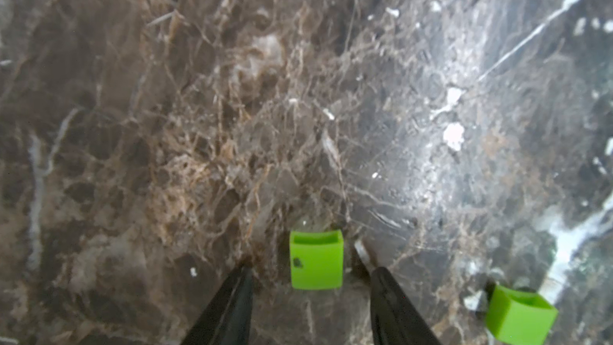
Camera-to-green usb drive cover at (315, 259) range?

About 8.8 centimeters

gripper aperture needed for the green usb drive cover at (315, 259)?

About 1.8 centimeters

